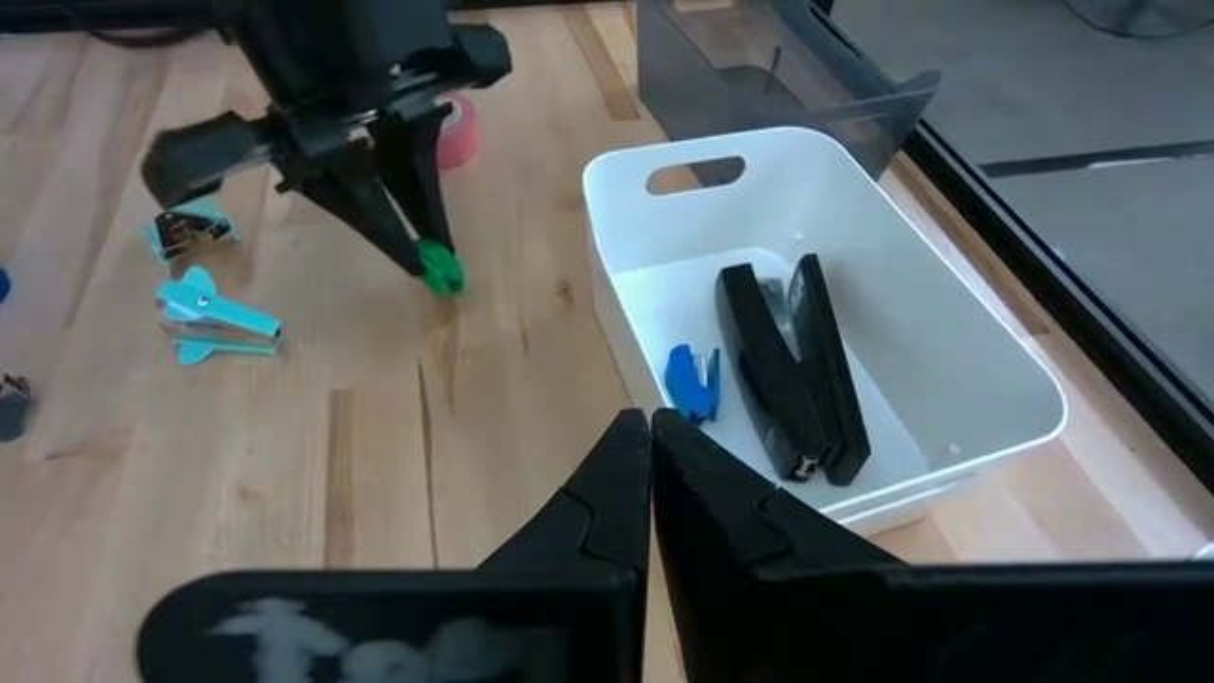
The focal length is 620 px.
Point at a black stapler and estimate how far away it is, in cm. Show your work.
Position in the image: (782, 331)
Edge pixels: (745, 388), (847, 359)
Size in pixels = √((847 - 745)² + (388 - 359)²) = 106 px
Real size ≈ 5.0 cm
Depth = focal length × real size / size in pixels = 620 × 5.0 / 106 = 29.2 cm
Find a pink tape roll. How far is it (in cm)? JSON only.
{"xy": [461, 131], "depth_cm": 41.2}
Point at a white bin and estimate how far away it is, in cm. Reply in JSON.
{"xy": [962, 405], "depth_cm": 26.8}
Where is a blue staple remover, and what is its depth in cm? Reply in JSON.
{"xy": [693, 380], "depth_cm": 29.6}
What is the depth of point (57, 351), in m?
0.310
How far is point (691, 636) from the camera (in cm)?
8.2
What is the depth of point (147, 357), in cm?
31.1
